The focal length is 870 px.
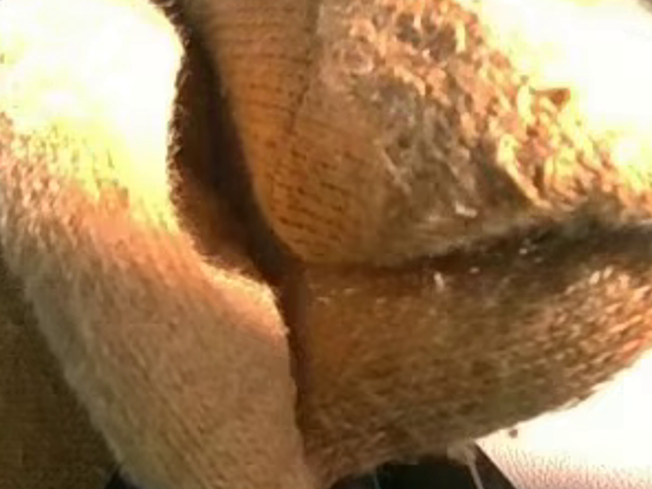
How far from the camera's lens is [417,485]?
2.63 inches

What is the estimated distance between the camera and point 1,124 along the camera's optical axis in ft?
0.19

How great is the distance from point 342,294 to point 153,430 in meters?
0.02

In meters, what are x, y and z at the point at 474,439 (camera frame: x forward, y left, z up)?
(0.066, -0.011, -0.015)

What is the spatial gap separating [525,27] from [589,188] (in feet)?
0.04

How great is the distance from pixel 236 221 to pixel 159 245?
12 millimetres

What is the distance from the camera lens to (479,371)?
0.06m

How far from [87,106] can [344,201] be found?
0.064ft

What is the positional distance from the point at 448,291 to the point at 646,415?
0.06 metres

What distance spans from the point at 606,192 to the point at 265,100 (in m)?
0.03

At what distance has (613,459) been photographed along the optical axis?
0.348 ft

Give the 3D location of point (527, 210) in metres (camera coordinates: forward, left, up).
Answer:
(0.059, -0.013, 0.002)

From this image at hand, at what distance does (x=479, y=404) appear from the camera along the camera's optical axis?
64 millimetres

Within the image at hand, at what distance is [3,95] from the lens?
0.06m

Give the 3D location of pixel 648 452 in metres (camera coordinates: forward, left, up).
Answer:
(0.106, -0.037, -0.024)

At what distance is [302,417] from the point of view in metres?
0.07

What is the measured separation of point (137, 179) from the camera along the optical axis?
0.06 m

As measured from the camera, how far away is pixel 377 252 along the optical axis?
2.54 inches
